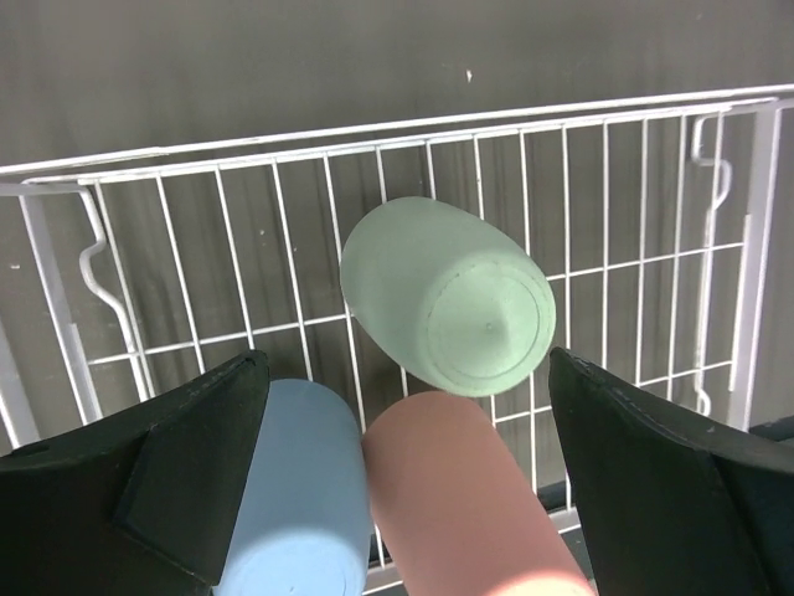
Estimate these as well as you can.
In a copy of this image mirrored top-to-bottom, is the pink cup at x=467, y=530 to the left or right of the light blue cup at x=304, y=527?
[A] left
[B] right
B
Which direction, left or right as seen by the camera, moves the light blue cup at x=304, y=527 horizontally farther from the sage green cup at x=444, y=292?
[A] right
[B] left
B
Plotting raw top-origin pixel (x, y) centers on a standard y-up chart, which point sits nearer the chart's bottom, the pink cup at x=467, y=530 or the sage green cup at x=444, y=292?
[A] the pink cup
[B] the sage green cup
B
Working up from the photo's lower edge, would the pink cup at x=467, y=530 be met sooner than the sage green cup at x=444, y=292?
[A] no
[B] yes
B
